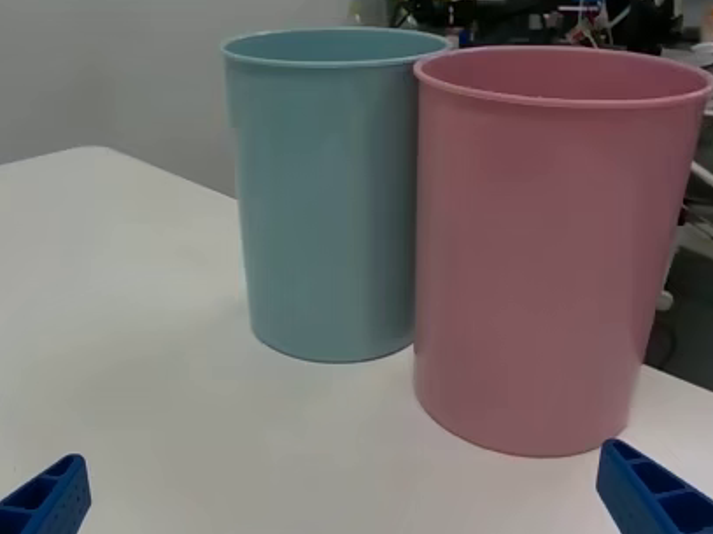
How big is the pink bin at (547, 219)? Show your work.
True size ≈ 26.5 cm
Opposite edges: (564, 48), (564, 454)
Size in pixels = 454 - 48 = 406 px
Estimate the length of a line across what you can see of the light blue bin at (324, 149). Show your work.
True size ≈ 26.8 cm
Opposite edges: (333, 28), (354, 360)
Size in pixels = √((354 - 333)² + (360 - 28)²) = 333 px
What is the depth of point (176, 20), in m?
1.666
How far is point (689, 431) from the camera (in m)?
0.443
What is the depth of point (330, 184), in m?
0.450
